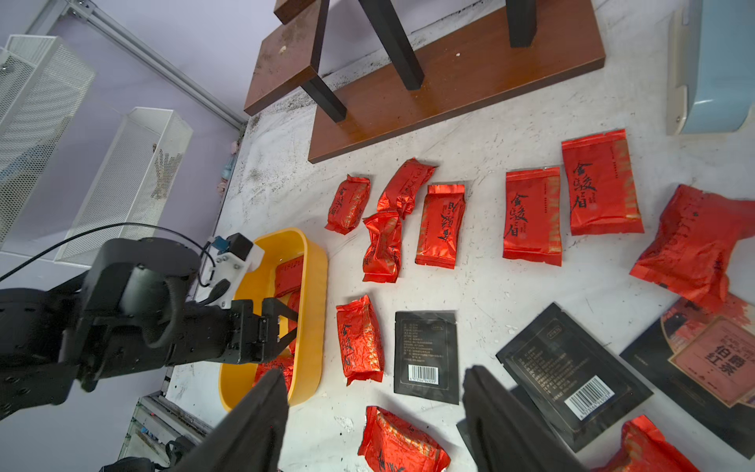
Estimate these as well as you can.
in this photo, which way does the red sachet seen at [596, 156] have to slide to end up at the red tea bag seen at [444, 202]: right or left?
left

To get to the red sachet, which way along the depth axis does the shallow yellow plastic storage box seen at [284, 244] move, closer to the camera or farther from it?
closer

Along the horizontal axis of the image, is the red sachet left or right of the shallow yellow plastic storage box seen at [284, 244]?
right

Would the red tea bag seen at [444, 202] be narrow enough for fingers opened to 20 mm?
no

